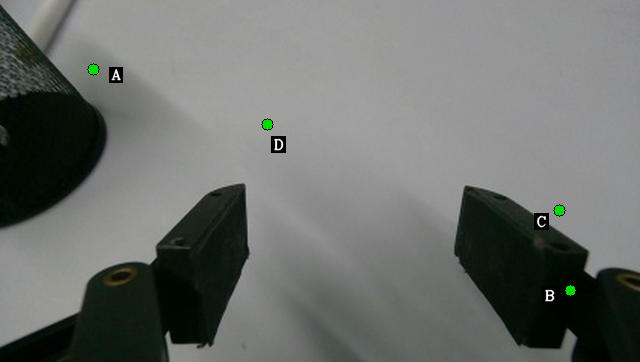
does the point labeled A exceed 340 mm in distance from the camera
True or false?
False
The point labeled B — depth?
64 mm
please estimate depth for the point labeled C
144 mm
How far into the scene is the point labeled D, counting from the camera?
174 mm
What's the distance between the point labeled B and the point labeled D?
144 mm
